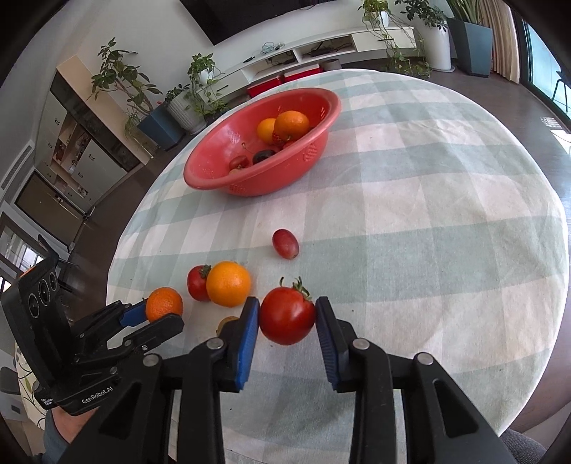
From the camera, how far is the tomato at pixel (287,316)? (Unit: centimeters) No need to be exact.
Approx. 11 centimeters.
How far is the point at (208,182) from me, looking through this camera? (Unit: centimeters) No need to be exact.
Approx. 18 centimeters.
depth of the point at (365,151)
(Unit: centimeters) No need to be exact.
Approx. 21 centimeters.
